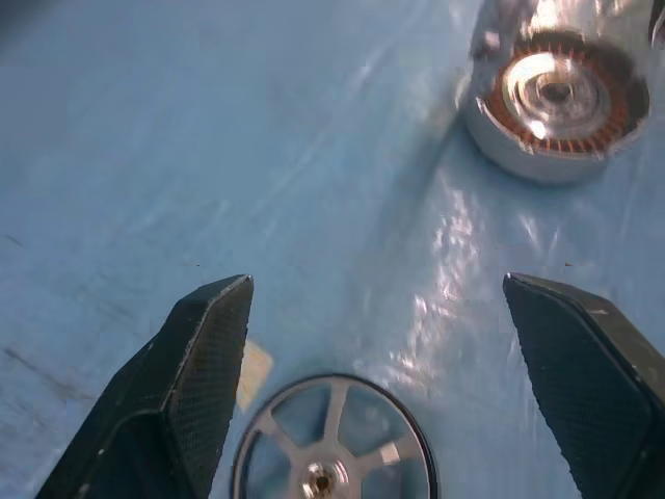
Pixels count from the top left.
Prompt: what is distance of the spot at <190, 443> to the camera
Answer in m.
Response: 0.067 m

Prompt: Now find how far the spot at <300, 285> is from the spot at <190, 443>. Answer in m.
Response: 0.145 m

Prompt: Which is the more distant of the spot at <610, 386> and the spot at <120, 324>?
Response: the spot at <120, 324>

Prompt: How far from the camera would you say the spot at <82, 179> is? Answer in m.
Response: 0.240 m

